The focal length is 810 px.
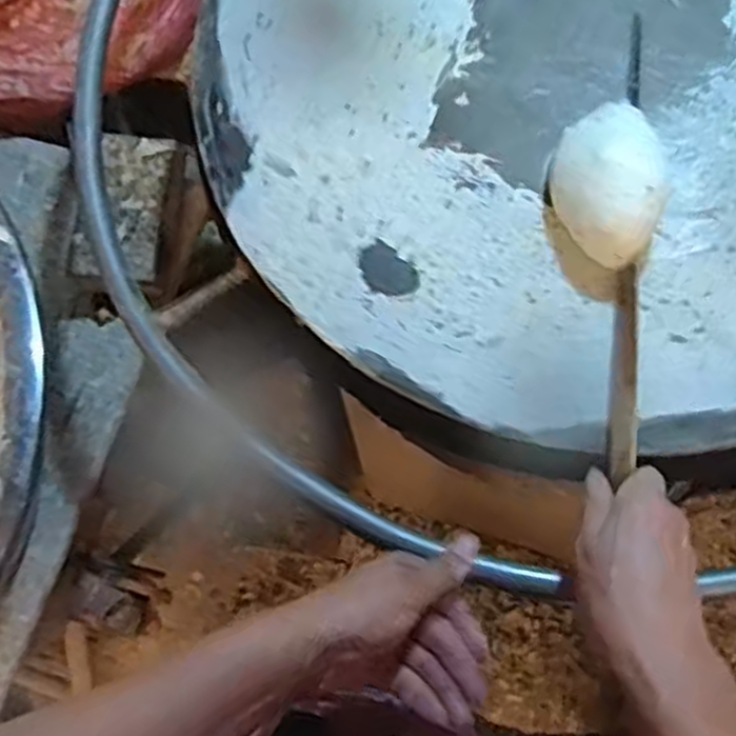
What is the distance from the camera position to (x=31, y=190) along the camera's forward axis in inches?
34.23

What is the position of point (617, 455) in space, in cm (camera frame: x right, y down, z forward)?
(15.3, 5.2, 47.6)

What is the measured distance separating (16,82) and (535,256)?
0.568 metres

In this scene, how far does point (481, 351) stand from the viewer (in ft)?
1.751

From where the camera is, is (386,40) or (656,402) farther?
(386,40)

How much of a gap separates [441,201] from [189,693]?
13.36 inches

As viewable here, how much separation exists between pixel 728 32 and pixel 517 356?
0.307 meters

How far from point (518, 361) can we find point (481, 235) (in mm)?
95

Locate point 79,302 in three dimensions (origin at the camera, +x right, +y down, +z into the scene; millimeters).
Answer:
(-262, -65, 823)

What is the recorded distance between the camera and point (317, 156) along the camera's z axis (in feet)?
1.946

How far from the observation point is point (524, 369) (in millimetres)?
525

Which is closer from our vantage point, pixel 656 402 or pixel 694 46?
pixel 656 402

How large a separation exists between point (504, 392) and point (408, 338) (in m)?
0.074

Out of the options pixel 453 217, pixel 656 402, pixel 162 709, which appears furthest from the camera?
pixel 453 217

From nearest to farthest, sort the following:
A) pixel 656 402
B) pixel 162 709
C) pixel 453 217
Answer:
pixel 162 709, pixel 656 402, pixel 453 217

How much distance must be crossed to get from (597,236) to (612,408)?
0.110 meters

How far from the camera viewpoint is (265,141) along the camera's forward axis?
60.4cm

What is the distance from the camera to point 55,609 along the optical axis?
970 mm

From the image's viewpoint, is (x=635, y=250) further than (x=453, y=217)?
No

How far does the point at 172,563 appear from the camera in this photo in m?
1.403

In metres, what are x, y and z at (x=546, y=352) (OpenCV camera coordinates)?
(0.120, -0.011, 0.524)

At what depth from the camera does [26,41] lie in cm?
84.0

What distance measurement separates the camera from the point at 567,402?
51.1 cm
